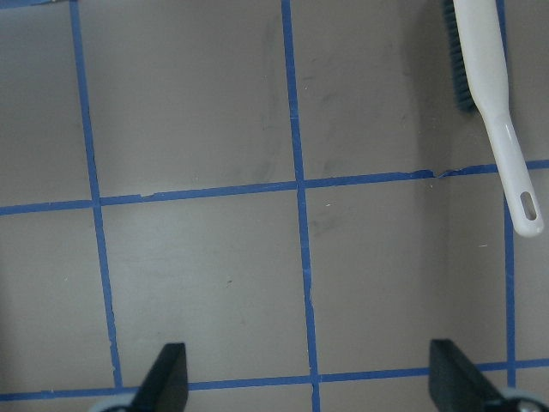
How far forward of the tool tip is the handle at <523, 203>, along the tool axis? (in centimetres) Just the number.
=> 22.2
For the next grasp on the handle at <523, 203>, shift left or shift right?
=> right
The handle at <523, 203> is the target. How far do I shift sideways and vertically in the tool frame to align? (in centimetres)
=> 22.4 right, 4.0 up
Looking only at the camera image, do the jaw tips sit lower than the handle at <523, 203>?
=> yes
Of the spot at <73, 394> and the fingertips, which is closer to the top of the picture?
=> the fingertips
